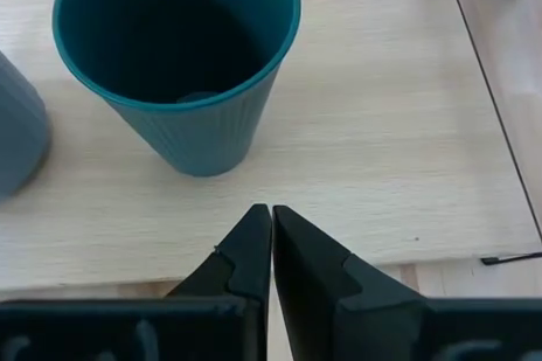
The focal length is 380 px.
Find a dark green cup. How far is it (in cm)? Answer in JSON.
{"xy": [176, 51], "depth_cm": 19.4}
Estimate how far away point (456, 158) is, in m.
0.219
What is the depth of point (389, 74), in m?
0.240
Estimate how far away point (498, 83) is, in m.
0.287
